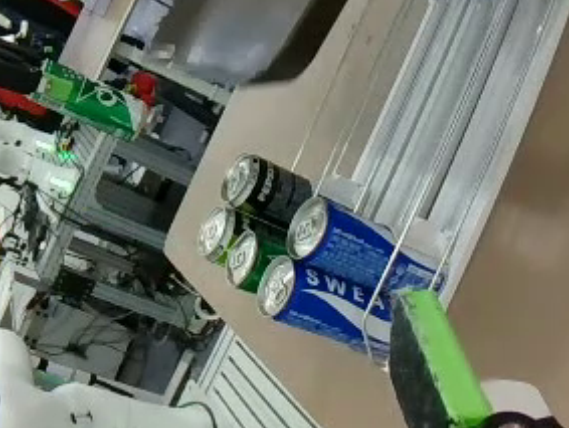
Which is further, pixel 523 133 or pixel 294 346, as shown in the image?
pixel 294 346

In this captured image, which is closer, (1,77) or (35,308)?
(1,77)

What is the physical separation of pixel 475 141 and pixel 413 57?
175mm

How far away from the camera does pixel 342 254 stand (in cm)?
56.4

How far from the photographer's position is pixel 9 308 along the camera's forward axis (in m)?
2.892

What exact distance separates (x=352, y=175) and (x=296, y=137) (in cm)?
18.9

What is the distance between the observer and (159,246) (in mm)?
2947

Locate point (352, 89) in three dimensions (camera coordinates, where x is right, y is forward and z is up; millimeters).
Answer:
(84, 881, 151)

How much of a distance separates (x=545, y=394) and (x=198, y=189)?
2.614ft

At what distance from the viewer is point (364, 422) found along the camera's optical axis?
2.130ft

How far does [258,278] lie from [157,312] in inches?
92.73

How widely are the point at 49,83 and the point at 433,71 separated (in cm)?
41.3

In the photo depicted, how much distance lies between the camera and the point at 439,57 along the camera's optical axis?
0.740 m

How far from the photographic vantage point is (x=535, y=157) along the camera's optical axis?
585 mm

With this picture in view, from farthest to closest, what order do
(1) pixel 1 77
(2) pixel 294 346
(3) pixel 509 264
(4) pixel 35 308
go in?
(4) pixel 35 308 → (2) pixel 294 346 → (1) pixel 1 77 → (3) pixel 509 264

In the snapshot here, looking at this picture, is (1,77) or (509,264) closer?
(509,264)

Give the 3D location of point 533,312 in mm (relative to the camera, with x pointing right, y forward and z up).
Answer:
(189, 533, -78)

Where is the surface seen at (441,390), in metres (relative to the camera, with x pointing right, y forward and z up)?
(0.026, 0.116, -0.029)

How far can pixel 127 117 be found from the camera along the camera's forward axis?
828 millimetres

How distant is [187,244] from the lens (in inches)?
45.51

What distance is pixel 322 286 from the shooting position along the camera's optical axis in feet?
1.875

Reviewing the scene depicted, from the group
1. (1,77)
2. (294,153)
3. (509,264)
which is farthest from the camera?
(294,153)

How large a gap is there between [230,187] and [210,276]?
336 millimetres
